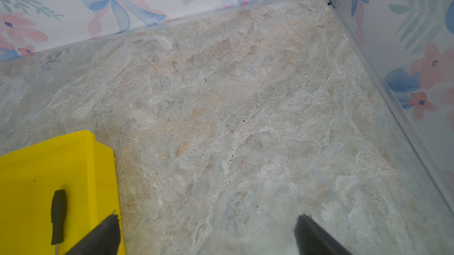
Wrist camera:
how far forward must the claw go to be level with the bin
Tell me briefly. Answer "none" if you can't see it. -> 16.4 cm ahead.
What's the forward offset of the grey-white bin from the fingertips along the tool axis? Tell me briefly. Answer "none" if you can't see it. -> none
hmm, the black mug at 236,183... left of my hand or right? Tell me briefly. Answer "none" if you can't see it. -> none
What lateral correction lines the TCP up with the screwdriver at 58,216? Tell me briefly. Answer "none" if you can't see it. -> For the screwdriver at 58,216: 23.1 cm to the left.
